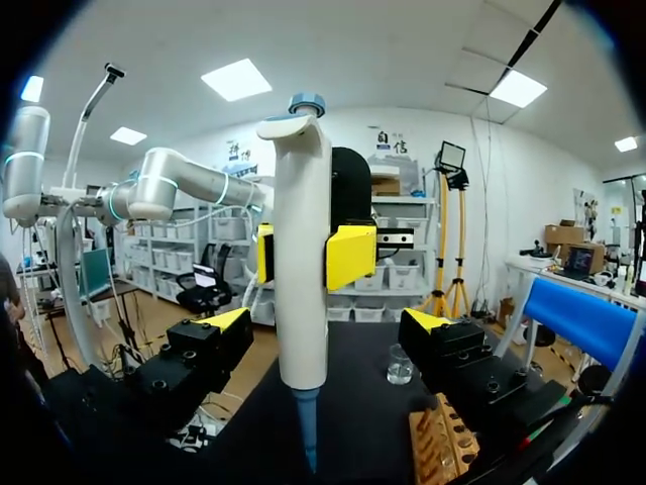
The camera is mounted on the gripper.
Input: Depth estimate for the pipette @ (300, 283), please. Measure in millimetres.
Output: 83 millimetres.
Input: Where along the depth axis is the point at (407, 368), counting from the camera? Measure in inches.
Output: 14.5 inches.
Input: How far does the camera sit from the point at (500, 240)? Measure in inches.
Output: 80.5 inches.
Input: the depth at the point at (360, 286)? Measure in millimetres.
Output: 1851 millimetres.
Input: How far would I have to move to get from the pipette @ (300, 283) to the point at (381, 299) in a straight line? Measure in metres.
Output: 2.142 metres.
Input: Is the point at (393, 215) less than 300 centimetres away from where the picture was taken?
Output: Yes.
